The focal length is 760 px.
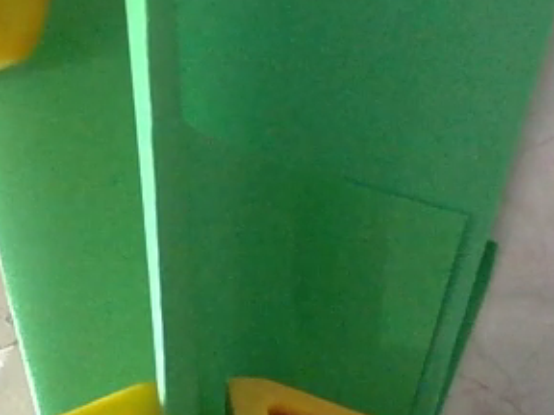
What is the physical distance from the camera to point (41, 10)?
10.7cm

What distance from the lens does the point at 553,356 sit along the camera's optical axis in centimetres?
9.0

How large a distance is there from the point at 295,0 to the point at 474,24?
0.080ft

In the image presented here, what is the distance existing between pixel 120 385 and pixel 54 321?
0.014m

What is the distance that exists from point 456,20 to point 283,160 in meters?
0.030

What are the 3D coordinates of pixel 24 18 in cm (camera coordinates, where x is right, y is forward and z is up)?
(-3.5, 10.1, 2.7)

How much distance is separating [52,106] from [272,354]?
0.165ft

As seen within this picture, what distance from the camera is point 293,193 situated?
0.104 metres

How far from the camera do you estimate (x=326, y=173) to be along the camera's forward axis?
0.104 meters

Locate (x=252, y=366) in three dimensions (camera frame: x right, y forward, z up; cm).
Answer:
(-0.3, 9.9, -2.0)

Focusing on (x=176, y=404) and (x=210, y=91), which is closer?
(x=176, y=404)

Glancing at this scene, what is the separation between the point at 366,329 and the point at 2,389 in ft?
0.183

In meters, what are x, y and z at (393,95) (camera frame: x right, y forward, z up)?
(0.015, 0.103, 0.015)

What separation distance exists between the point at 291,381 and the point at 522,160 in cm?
4.0

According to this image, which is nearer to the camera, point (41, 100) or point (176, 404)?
point (176, 404)

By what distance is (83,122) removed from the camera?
113 millimetres

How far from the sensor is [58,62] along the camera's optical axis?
0.114 m

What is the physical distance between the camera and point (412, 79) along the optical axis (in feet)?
0.335

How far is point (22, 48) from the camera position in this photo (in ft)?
0.342

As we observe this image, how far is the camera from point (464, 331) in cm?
9.4

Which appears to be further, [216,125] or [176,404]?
[216,125]
